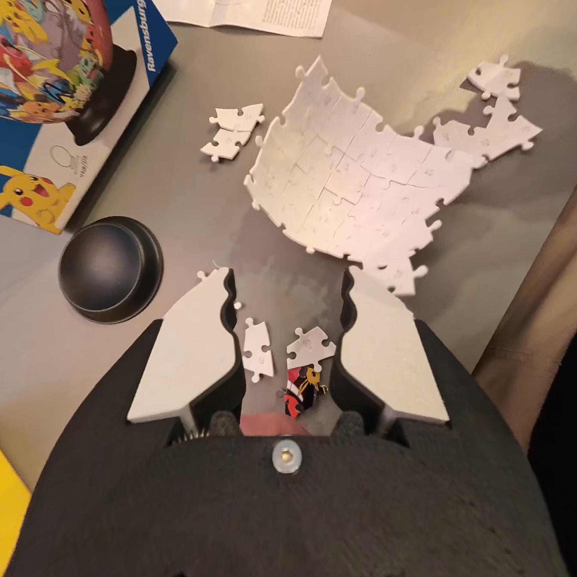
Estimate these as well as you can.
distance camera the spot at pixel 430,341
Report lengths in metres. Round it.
Estimated at 0.08 m.

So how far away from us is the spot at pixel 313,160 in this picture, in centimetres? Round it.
16 cm.

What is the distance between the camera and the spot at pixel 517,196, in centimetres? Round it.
The depth is 17 cm.

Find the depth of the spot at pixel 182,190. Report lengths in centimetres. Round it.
I'd estimate 20 cm.

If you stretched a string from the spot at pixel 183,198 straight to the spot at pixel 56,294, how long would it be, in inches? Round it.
Close to 5 in.

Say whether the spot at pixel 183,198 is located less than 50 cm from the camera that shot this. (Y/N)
Y.

